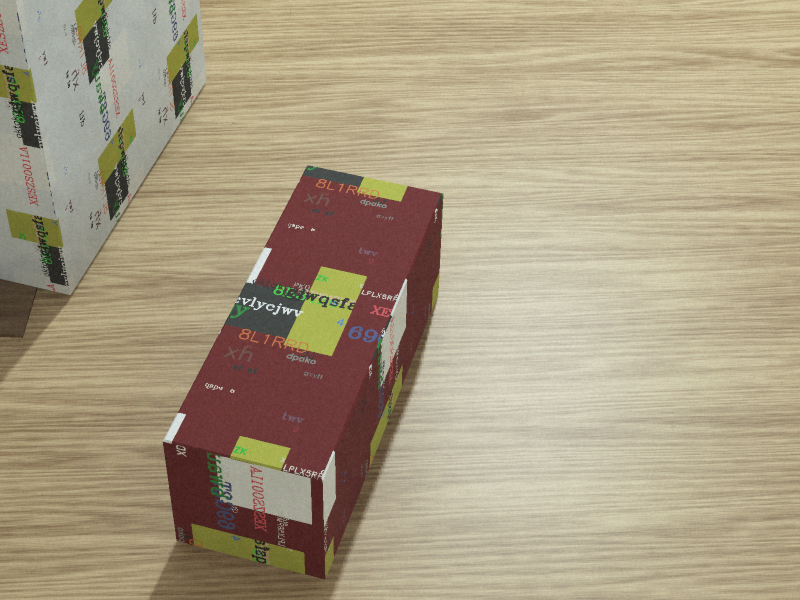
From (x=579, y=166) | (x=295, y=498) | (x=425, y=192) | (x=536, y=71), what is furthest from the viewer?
(x=536, y=71)

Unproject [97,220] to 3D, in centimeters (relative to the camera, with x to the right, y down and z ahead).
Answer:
(-16.4, -4.3, 84.8)

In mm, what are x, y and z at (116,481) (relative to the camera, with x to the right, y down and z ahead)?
(-136, 87, 750)

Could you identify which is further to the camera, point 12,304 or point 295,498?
point 12,304

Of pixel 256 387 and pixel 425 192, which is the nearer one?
pixel 256 387

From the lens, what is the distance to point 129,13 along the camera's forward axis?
829mm

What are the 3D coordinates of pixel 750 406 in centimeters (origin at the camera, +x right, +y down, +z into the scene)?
(17.7, 5.4, 79.1)

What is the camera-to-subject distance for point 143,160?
894 mm

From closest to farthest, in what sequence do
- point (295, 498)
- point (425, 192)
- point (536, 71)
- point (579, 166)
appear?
point (295, 498) → point (425, 192) → point (579, 166) → point (536, 71)

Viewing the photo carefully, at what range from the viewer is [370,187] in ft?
2.599

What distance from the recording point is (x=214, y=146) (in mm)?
927

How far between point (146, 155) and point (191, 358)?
0.149 meters

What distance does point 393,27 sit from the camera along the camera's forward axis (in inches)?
39.95

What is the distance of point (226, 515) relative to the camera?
0.699 metres

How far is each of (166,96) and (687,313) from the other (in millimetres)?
323

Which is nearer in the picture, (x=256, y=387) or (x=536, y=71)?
(x=256, y=387)

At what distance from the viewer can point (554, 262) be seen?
862 mm

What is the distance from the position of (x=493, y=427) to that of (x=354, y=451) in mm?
94

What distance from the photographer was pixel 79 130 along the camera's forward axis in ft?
2.622

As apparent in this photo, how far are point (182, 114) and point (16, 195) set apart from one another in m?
0.171

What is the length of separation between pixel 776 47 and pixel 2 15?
1.699 ft

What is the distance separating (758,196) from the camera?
2.967 ft

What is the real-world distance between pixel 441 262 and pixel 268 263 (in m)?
0.139
